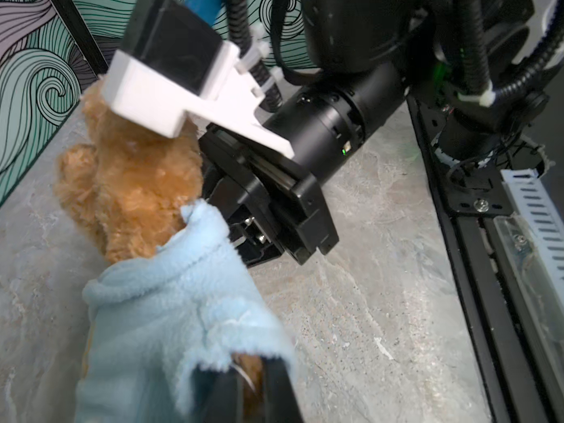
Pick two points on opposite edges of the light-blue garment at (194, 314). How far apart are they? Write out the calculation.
Real span ≈ 8.1 cm
Edge pixels: (87, 374), (253, 282)
Span in pixels = √((253 - 87)² + (374 - 282)²) = 190 px
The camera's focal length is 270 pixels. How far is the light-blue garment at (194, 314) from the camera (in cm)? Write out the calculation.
Depth = focal length × real span / span in pixels = 270 × 8.1 / 190 = 11.5 cm
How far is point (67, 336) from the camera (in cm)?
34.2
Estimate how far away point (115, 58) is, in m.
0.11
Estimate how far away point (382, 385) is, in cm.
26.7
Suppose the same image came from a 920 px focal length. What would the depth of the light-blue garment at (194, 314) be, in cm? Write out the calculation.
Depth = focal length × real span / span in pixels = 920 × 8.1 / 190 = 39.2 cm
